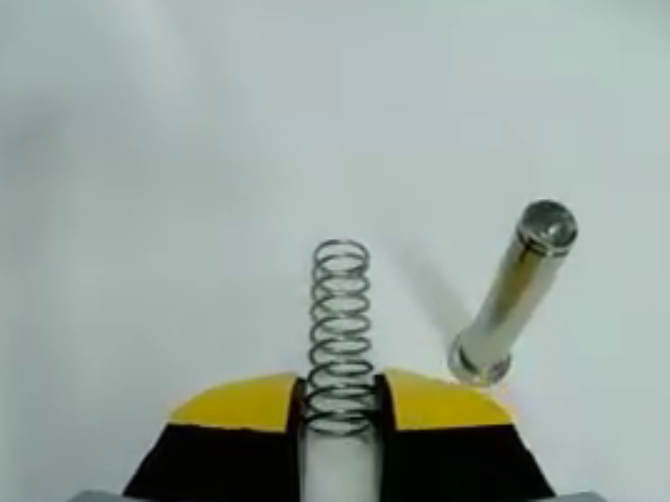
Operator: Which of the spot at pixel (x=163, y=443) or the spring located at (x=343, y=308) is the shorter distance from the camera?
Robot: the spot at pixel (x=163, y=443)
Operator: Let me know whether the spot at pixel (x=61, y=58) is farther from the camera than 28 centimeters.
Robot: no
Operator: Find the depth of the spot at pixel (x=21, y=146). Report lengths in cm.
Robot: Close to 18.5 centimeters.
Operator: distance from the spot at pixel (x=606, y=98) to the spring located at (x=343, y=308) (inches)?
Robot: Best guess: 6.4 inches.
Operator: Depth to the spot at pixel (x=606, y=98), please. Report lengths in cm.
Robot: I'd estimate 21.4 centimeters.
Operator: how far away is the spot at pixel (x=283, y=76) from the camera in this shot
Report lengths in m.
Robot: About 0.216 meters from the camera.
